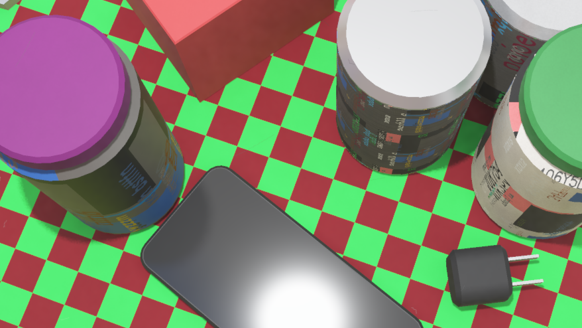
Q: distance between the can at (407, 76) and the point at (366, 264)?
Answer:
~13.7 centimeters.
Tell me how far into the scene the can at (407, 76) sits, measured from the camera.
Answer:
~39.7 centimeters.
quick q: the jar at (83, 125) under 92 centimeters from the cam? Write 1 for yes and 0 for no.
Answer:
1
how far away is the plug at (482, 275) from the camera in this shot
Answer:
~47.1 centimeters.
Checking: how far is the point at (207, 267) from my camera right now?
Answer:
~49.5 centimeters.
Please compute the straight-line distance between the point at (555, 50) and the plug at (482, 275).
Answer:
~13.6 centimeters.
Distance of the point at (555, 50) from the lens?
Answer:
~38.1 centimeters.
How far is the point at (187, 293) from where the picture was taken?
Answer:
~49.2 centimeters.
